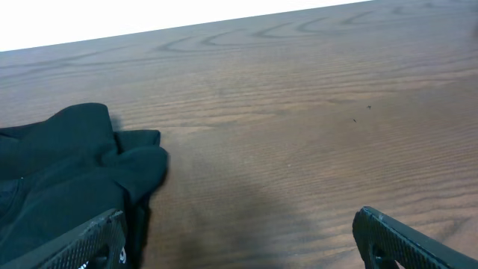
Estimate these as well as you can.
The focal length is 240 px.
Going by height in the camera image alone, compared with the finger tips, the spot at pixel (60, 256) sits lower.
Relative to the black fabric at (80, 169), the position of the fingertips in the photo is lower.
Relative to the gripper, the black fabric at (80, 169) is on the left.
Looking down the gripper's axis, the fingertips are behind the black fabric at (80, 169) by 4.6 inches.
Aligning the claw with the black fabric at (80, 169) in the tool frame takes 5.9 inches left and 2.2 inches down.
